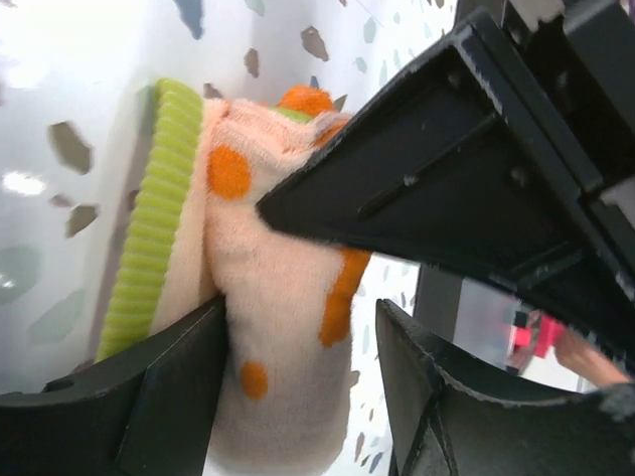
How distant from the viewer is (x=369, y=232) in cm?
11.6

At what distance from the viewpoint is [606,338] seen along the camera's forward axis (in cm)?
9.2

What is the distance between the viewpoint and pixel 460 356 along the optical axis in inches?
3.53

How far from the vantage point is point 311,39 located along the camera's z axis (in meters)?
0.174

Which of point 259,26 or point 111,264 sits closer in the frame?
point 111,264

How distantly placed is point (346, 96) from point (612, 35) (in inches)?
5.43

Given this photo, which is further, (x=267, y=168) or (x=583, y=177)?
(x=267, y=168)

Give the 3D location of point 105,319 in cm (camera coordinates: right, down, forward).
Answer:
(-5.9, 2.3, 10.9)

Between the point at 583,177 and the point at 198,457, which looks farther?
the point at 198,457

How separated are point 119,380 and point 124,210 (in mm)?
60

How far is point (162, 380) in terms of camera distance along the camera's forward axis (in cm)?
8.6

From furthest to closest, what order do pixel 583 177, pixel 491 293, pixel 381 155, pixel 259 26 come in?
pixel 491 293 → pixel 259 26 → pixel 381 155 → pixel 583 177

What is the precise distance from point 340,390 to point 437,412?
2.50 inches

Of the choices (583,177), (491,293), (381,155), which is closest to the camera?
(583,177)

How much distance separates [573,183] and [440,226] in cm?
3.3

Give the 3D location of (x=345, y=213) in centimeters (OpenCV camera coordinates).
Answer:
(0.8, -0.7, 11.8)

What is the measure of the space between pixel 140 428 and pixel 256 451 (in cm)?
6.3

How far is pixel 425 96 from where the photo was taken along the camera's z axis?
10.5cm

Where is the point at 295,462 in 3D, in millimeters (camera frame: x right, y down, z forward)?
(-7, 74, 127)

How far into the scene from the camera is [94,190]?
0.361 ft

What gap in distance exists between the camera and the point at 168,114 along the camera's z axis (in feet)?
0.369

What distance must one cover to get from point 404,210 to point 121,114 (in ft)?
0.281

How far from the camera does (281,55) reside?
0.529 feet
